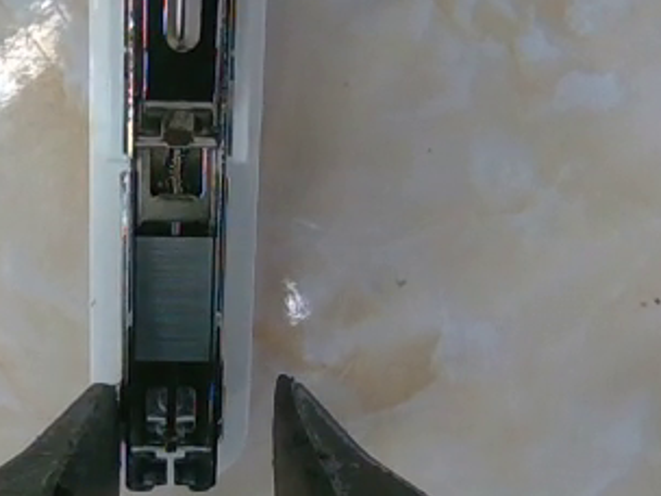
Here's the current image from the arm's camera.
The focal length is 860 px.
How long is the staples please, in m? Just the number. 0.020
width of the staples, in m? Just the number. 0.012
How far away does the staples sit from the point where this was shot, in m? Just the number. 0.132
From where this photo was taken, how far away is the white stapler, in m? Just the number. 0.120
